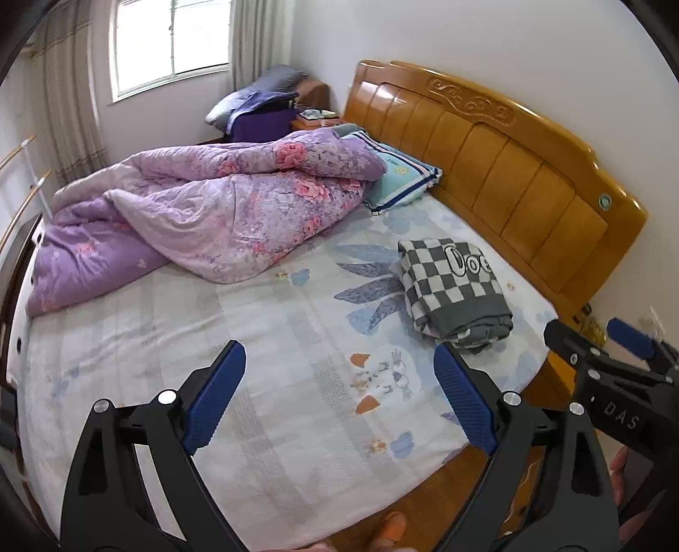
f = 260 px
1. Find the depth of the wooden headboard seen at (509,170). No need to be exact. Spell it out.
seven hundred seventy-eight millimetres
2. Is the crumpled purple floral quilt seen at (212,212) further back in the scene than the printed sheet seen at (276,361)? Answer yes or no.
yes
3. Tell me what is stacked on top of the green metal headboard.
The headboard is brown wood, with nothing stacked on it.
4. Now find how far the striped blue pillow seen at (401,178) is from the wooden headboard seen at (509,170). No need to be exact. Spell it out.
four hundred sixty-eight millimetres
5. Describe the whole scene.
A bedroom is seen from above the side of a bed with a pale printed sheet and a carved wooden headboard. A rumpled floral quilt lies across the far side, with a pillow near the headboard and a folded checkered item closer to the camera. Behind the bed are a bright window with curtains and a pile of soft items, and black gripper jaws with blue pads reach in from the bottom.
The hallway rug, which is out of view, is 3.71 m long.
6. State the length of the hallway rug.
3.71 m
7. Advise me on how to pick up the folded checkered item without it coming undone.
Grip all its layers together and lift slowly.
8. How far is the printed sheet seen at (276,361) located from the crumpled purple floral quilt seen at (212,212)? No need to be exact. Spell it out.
five hundred five millimetres
